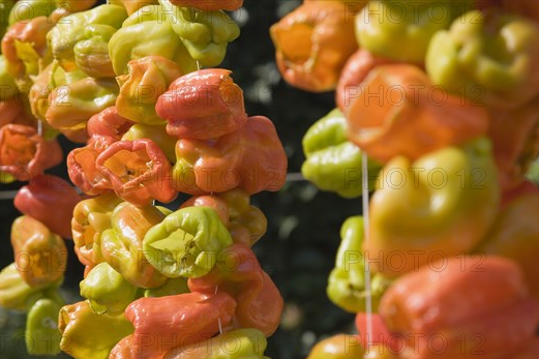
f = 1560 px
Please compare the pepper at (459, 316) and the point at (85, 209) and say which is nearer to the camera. pepper at (459, 316)
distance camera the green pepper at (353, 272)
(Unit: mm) 1068
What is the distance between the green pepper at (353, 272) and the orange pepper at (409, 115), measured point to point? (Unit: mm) 147
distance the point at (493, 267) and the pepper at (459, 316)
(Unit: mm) 37
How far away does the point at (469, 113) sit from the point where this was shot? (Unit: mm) 967
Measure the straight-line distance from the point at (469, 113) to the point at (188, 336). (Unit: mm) 343
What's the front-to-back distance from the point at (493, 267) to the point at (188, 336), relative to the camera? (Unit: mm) 263
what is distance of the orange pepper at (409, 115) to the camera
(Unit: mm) 965
